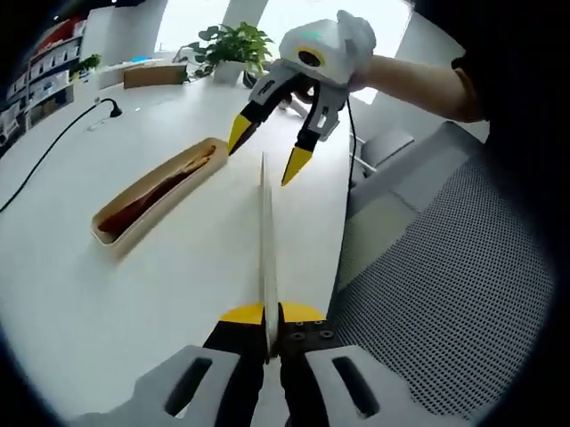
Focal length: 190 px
[request] Let me know the depth of the spot at pixel x=272, y=85. Give it in centimeters. Answer in a sentence.
[reply] The camera's distance to the spot at pixel x=272, y=85 comes out to 17.6 centimeters.
[request] Depth reading at the spot at pixel x=198, y=139? Give it in centimeters. Answer in a sentence.
[reply] In this image, the depth of the spot at pixel x=198, y=139 is roughly 31.7 centimeters.
[request] Does the spot at pixel x=322, y=116 lie beyond 8 centimeters of the camera? (yes/no)
[reply] yes
[request] Can you tell how far the spot at pixel x=250, y=267 is from the camera? Give it in centimeters. Answer in a sentence.
[reply] Along the camera's viewing axis, the spot at pixel x=250, y=267 is 18.7 centimeters out.
[request] Okay, the spot at pixel x=434, y=161 versus the spot at pixel x=260, y=138: which one's closer to the camera? Answer in a sentence.
[reply] Comparing the spot at pixel x=434, y=161 and the spot at pixel x=260, y=138, the smaller distance from the camera belongs to the spot at pixel x=434, y=161.
[request] Give the depth of the spot at pixel x=324, y=69 relative to the camera. Give it in centimeters. Answer in a sentence.
[reply] From the viewpoint of this photo, the spot at pixel x=324, y=69 is 13.0 centimeters away.
[request] dist the spot at pixel x=322, y=116 to the spot at pixel x=260, y=138? Give it in centimeters. Answer in a sentence.
[reply] The 3D distance between the spot at pixel x=322, y=116 and the spot at pixel x=260, y=138 comes to 23.7 centimeters.
